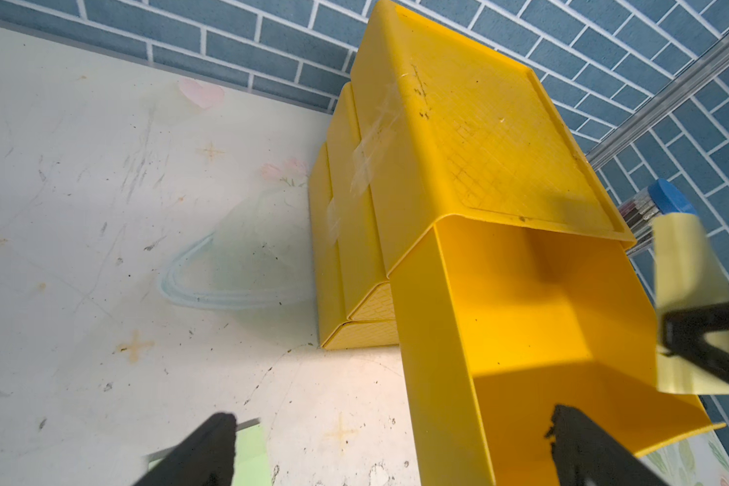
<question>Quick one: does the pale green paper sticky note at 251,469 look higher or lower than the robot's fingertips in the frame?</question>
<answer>lower</answer>
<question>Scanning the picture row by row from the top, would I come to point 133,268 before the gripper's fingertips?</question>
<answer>yep</answer>
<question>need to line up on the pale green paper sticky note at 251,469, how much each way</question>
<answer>left 0.111 m and down 0.188 m</answer>
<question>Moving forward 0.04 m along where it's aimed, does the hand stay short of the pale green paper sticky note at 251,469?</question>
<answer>yep</answer>
